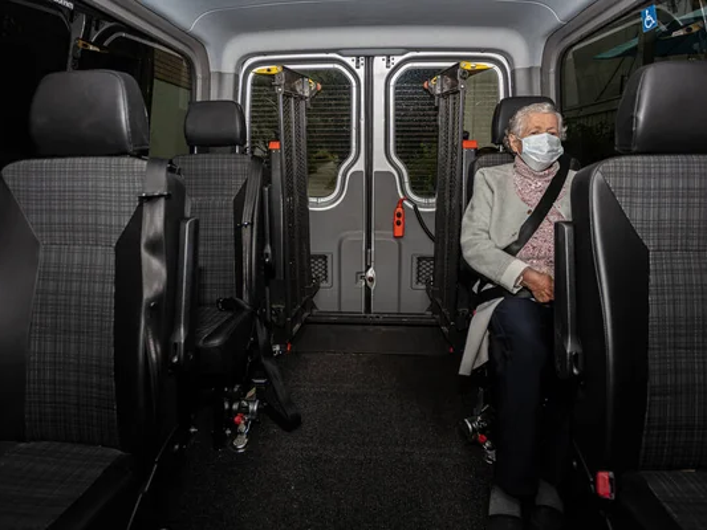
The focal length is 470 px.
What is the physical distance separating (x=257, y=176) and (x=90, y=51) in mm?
1117

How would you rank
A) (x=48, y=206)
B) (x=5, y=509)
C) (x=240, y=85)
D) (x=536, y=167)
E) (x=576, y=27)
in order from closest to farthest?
(x=5, y=509), (x=48, y=206), (x=536, y=167), (x=576, y=27), (x=240, y=85)

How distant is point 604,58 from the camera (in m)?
3.15

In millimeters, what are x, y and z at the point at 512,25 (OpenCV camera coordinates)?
(1269, -1912, 3814)

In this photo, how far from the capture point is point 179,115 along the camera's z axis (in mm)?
3778

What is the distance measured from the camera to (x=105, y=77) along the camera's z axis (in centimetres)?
151

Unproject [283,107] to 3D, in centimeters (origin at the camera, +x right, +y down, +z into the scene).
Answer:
(-46, -102, 304)

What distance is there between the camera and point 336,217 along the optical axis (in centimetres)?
436

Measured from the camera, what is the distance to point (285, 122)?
3170 millimetres

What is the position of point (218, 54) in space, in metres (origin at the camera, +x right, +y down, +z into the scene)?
(-1.18, -1.83, 4.07)

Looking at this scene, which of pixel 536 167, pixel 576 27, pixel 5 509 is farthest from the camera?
pixel 576 27

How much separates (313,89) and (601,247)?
121 inches

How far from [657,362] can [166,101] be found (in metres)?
3.50

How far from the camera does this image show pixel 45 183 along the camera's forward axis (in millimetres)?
1525

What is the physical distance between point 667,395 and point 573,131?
261 centimetres

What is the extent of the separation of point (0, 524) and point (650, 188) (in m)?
1.89

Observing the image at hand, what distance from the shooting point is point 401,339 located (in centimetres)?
403

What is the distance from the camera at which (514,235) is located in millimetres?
2108

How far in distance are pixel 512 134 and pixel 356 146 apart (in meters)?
2.19

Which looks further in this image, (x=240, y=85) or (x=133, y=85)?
(x=240, y=85)

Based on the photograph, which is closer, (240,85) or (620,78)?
(620,78)

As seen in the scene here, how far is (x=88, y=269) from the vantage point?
4.89ft

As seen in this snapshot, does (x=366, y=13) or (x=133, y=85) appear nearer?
(x=133, y=85)
